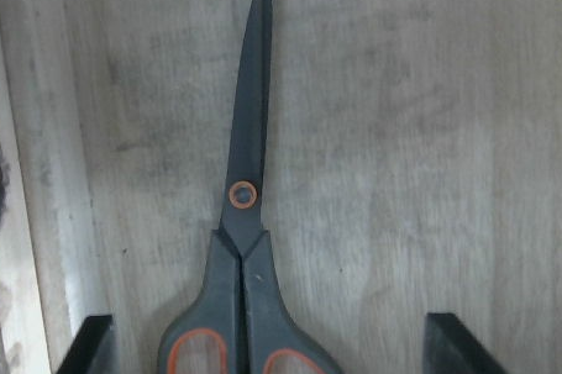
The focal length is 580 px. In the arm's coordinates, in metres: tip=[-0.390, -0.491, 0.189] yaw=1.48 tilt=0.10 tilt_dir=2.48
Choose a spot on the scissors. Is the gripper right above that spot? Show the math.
Scissors: at (245, 300)
Going straight down, the gripper lands at: (253, 269)
Offset right in the picture ≈ -0.003 m
Offset up in the picture ≈ -0.012 m
Picture right, in the arm's axes = (cos(yaw), sin(yaw)) = (cos(1.48), sin(1.48)) = (0.091, 0.996)
Picture up, in the arm's axes = (-sin(yaw), cos(yaw)) = (-0.996, 0.091)
Move = offset right × picture right + offset up × picture up = -0.003 × (0.091, 0.996) + (-0.012) × (-0.996, 0.091) = (0.012, -0.004) m
Goal = tip + move = (-0.390, -0.491) + (0.012, -0.004) = (-0.378, -0.495) m
Distance to move = √(0.012² + (-0.004)²) = 0.013 m
Lined up (within 0.02 m)? 0.013 < 0.02, so yes
